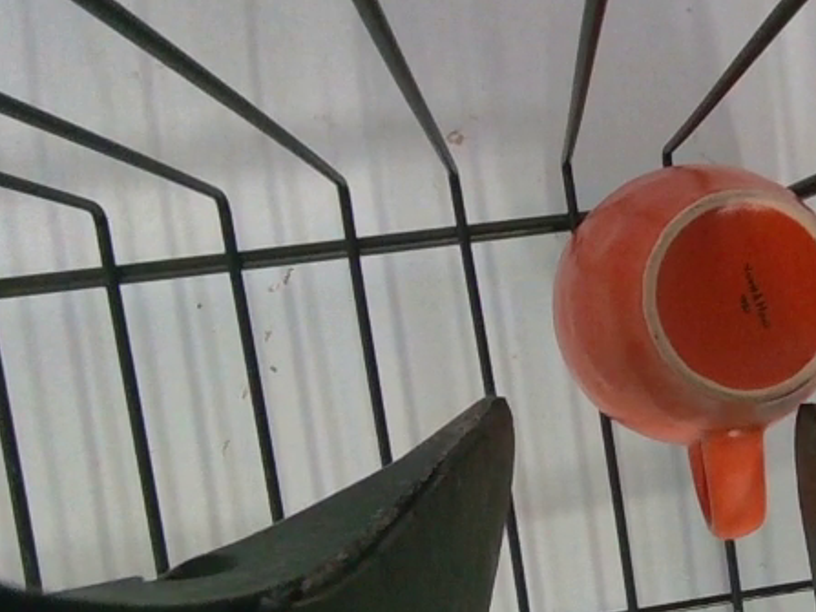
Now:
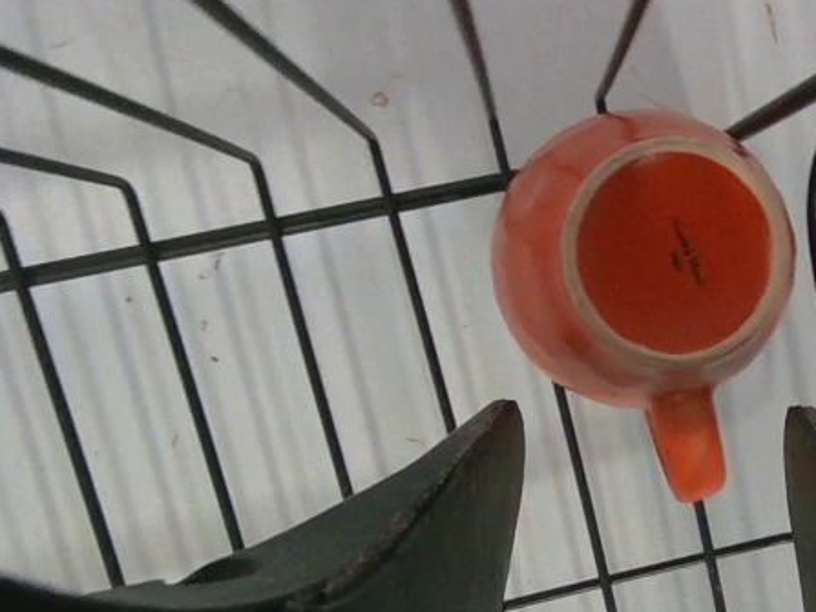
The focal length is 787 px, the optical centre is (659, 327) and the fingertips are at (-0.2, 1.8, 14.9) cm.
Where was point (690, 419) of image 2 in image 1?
[739, 456]
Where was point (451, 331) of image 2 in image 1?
[502, 360]
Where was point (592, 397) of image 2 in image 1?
[640, 429]
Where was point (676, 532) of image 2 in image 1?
[705, 572]
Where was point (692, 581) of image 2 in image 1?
out of view
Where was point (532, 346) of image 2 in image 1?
[592, 375]
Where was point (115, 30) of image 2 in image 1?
[219, 56]
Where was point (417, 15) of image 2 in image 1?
[499, 64]
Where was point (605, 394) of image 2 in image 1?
[658, 427]
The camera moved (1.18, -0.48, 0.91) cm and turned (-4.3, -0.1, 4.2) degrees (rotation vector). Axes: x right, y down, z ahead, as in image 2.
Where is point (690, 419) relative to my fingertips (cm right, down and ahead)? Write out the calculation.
Match in image 1: (739, 456)
Lens distortion: small
With the camera's turn undone = (739, 456) rotated by (4.3, 0.1, -4.2) degrees = (747, 390)
Disparity in x = 747 - 690 = 57 px
Pixels from centre = 747 - 659 = 88 px
Depth = (focal length * move right - pixels from centre * move ahead) / disparity = (787 * 1.18 - 88 * 0.91) / 57 = (928.66 - 80.08) / 57 = 848.58 / 57 = 14.9 cm
Right of the camera = (x - centre x) * depth / focal length = (690 - 659) * 14.9 / 787 = 0.6 cm
Down from the camera = (y - centre y) * depth / focal length = (419 - 327) * 14.9 / 787 = 1.7 cm
Offset = (right, down, depth) - fingertips = (0.6, 1.7, 14.9) - (-0.2, 1.8, 14.9) = (0.8, -0.1, 0.0) cm
Between the fingers? yes
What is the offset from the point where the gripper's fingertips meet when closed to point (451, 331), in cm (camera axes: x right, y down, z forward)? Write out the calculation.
Match in image 1: (502, 360)
Lens distortion: small
With the camera's turn undone = (502, 360) rotated by (4.3, 0.1, -4.2) degrees = (504, 312)
Disparity in x = 504 - 451 = 53 px
Pixels from centre = 504 - 659 = -155 px
Depth = (focal length * move right - pixels from centre * move ahead) / disparity = (787 * 1.18 - (-155) * 0.91) / 53 = (928.66 - (-141.05)) / 53 = 1069.71 / 53 = 20.2 cm
Right of the camera = (x - centre x) * depth / focal length = (451 - 659) * 20.2 / 787 = -5.3 cm
Down from the camera = (y - centre y) * depth / focal length = (331 - 327) * 20.2 / 787 = 0.1 cm
Offset = (right, down, depth) - fingertips = (-5.3, 0.1, 20.2) - (-0.2, 1.8, 14.9) = (-5.1, -1.7, 5.3) cm
Between the fingers? no
